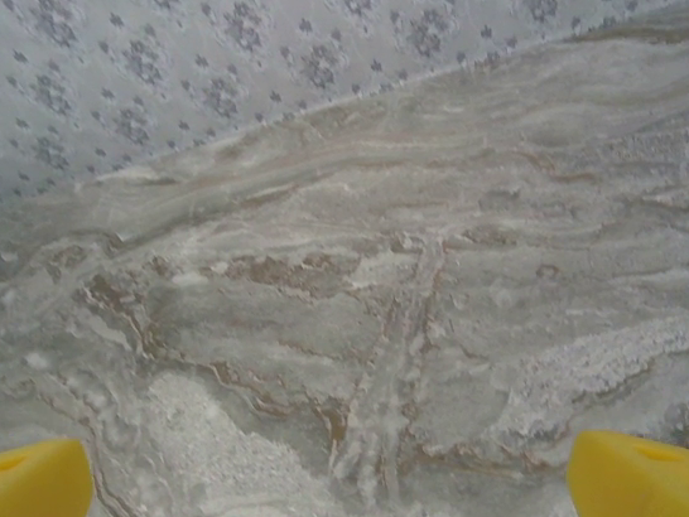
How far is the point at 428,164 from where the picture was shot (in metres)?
0.443

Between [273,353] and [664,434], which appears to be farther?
[273,353]

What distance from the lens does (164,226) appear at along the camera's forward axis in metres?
0.494

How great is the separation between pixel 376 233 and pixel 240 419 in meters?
0.180

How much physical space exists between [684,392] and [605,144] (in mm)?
208

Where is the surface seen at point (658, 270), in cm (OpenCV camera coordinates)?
(20.2, 0.8, 32.4)

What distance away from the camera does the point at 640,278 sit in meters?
0.324

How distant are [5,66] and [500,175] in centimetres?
51.0

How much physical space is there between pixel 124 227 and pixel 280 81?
231mm

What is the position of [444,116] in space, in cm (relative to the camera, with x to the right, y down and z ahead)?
(9.5, -13.5, 47.7)

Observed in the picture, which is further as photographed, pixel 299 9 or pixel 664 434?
pixel 299 9

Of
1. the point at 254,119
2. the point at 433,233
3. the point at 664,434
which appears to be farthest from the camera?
the point at 254,119

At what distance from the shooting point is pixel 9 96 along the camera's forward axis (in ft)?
1.737

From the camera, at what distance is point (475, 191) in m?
0.409

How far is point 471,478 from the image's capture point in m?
0.278

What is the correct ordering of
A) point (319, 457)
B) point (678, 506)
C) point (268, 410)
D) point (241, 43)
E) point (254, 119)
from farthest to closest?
point (254, 119) → point (241, 43) → point (268, 410) → point (319, 457) → point (678, 506)

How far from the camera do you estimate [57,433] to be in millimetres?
374

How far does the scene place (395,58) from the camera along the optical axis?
0.531m

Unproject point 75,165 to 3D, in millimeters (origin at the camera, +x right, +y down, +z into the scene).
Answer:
(-340, -117, 608)

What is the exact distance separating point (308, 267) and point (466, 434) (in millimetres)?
182

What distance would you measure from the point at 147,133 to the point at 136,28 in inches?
4.94

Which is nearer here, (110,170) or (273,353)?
(273,353)

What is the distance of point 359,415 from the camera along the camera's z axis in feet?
1.044
